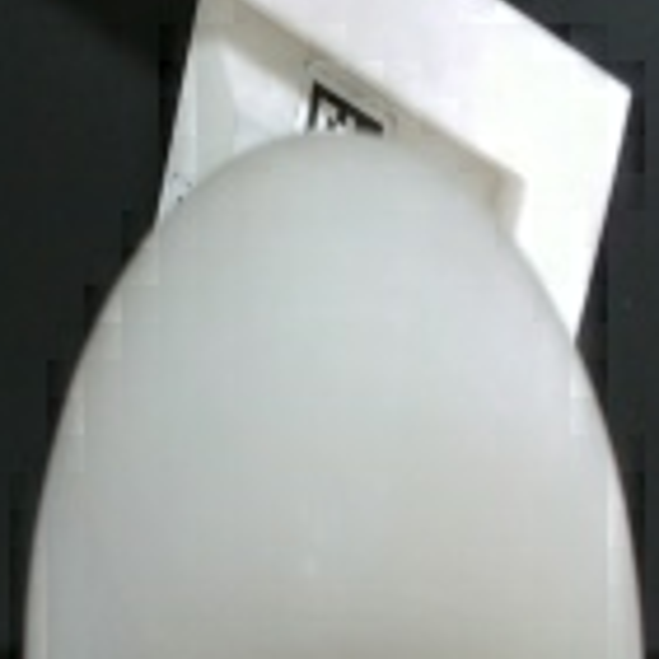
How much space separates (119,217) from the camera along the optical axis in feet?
0.675

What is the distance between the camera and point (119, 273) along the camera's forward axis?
0.207m

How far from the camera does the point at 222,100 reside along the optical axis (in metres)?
0.192

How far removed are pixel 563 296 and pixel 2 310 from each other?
0.499 feet

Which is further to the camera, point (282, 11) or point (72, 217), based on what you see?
point (72, 217)

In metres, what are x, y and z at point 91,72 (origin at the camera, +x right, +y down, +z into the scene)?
(-0.066, -0.040, 0.202)

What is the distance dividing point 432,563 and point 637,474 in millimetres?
181

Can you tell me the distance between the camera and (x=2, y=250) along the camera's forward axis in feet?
0.668

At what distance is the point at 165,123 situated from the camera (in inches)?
8.06

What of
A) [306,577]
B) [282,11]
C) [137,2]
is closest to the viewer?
[306,577]

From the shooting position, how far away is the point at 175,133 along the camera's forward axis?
0.196 metres

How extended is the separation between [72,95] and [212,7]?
0.043 metres

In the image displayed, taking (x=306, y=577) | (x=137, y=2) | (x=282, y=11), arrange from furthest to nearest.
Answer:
(x=137, y=2) > (x=282, y=11) > (x=306, y=577)

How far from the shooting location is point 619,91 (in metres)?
0.187

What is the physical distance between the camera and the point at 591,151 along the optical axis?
18.7cm

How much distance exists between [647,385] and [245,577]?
0.189 m

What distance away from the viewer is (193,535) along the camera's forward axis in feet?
0.210

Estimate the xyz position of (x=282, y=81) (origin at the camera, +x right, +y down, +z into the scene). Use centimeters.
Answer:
(-1.2, -3.7, 19.4)

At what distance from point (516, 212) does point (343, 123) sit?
0.046m

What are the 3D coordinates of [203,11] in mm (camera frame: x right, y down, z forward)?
(-34, -48, 195)

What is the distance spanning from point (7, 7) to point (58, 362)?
0.057m

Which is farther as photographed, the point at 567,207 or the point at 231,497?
the point at 567,207

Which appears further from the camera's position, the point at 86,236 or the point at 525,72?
the point at 86,236
